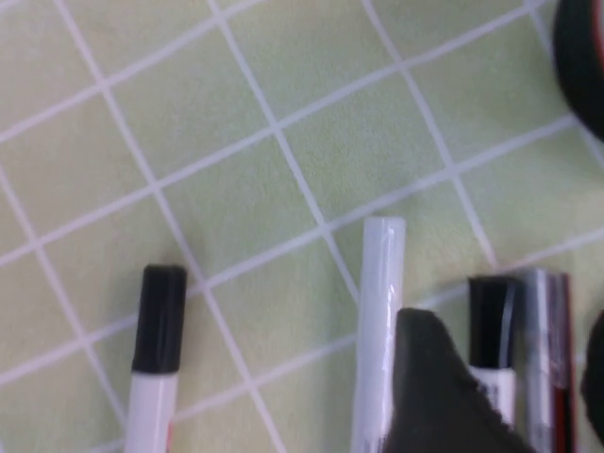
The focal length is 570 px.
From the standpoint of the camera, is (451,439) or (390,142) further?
(390,142)

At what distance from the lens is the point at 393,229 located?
195mm

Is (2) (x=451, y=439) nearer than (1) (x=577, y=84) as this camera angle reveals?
Yes

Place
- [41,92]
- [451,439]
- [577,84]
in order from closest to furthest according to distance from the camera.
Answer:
[451,439] → [577,84] → [41,92]

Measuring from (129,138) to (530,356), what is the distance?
0.157m

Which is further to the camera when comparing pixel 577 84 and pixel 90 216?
pixel 90 216

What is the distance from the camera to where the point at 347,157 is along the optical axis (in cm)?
19.9

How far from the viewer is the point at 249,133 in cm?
20.0

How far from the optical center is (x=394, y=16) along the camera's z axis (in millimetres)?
194

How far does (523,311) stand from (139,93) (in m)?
0.151

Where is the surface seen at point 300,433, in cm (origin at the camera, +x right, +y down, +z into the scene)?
(0.2, 7.1, 20.5)

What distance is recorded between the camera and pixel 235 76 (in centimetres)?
19.9

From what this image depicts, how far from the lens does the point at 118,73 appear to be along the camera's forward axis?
20.1 cm

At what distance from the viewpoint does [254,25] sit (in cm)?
19.7

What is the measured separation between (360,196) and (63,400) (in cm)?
13.0

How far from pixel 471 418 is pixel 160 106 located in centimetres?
16.2

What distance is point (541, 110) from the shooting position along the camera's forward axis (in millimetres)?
194

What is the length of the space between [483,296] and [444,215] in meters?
0.031

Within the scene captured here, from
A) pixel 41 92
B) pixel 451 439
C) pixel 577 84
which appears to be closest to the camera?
pixel 451 439

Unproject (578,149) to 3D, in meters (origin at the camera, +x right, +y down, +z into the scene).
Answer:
(0.095, -0.028, 0.194)

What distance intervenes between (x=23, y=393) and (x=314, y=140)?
0.140m

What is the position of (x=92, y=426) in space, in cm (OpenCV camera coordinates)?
(-7.4, 7.0, 20.9)

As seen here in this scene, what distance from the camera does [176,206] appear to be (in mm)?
203
